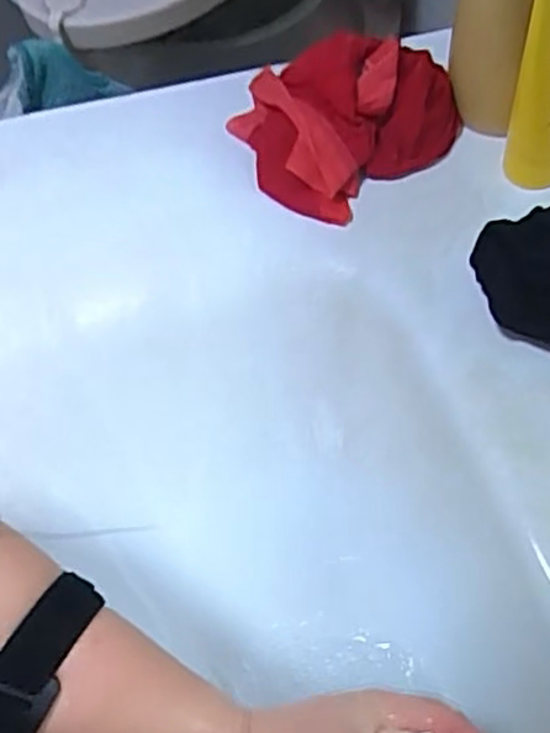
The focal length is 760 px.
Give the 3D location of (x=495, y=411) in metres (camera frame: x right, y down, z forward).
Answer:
(0.120, 0.025, 0.402)

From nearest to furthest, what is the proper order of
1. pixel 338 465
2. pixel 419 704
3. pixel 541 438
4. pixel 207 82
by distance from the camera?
pixel 419 704, pixel 541 438, pixel 338 465, pixel 207 82

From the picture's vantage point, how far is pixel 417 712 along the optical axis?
30.6cm

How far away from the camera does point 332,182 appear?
0.471 meters

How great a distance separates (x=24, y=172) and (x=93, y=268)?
0.256 feet

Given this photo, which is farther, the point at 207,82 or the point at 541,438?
the point at 207,82

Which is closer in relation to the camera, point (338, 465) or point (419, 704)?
point (419, 704)

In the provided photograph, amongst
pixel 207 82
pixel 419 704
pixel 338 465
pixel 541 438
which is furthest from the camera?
pixel 207 82

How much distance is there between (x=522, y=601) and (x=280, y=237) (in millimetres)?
258

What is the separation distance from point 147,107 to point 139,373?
182mm

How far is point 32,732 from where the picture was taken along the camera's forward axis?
0.284 m

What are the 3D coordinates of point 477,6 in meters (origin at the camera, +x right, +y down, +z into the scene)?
(0.113, -0.193, 0.444)

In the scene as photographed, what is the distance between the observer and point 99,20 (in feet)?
1.874

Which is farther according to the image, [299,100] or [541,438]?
[299,100]

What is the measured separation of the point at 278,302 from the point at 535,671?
25.9cm

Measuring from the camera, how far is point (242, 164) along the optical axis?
50.4 cm

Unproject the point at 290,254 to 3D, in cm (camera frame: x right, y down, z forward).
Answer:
(1.1, -6.5, 47.8)

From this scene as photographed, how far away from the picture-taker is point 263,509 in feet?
1.501

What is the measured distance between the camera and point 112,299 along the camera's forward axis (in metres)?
0.479

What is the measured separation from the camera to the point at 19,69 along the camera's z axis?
0.564 m

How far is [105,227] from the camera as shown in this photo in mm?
497

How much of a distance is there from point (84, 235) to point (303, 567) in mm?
242

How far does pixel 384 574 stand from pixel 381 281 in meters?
0.176
